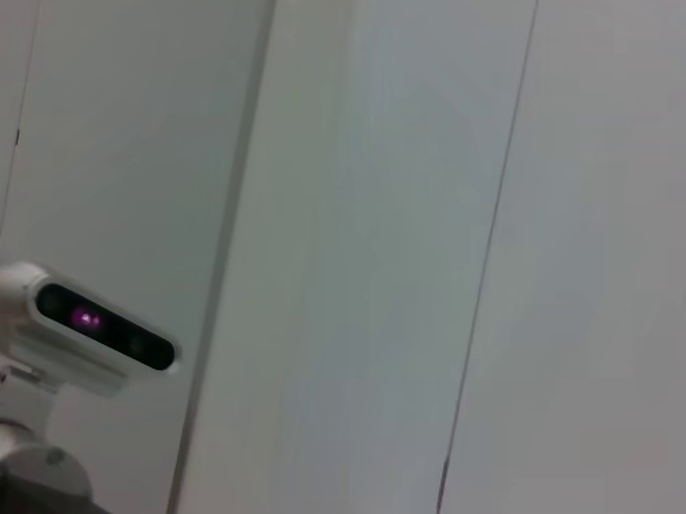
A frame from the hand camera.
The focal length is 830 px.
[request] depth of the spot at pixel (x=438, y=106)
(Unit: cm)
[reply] Maybe 85.5 cm.
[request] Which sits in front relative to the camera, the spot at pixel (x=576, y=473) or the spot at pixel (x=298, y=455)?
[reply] I'd say the spot at pixel (x=576, y=473).
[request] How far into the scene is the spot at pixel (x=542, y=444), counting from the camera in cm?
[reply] It's about 64.9 cm away.
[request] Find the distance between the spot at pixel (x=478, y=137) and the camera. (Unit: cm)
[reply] The depth is 78.4 cm.
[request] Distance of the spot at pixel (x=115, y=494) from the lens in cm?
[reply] That's 143.5 cm.
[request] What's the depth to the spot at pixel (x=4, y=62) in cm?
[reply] Estimated at 127.4 cm.
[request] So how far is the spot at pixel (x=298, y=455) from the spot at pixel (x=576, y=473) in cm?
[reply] 49.1 cm
